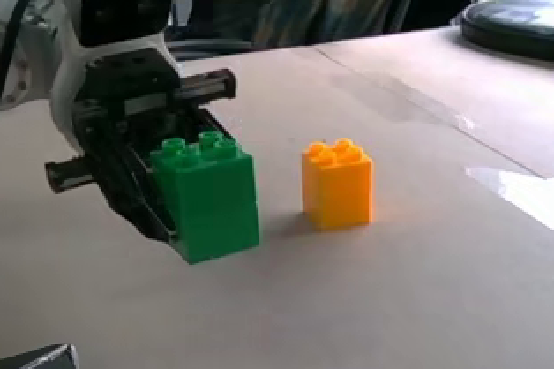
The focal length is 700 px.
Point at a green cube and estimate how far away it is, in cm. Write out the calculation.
Location: (205, 179)
Edge pixels: (197, 144), (222, 254)
Size in the image = √((222 - 197)² + (254 - 144)²) = 113 px
Actual size ≈ 4.2 cm
Depth = focal length × actual size / size in the image = 700 × 4.2 / 113 = 26.0 cm
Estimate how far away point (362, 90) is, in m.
0.626
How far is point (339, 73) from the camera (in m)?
0.691
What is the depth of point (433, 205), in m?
0.401
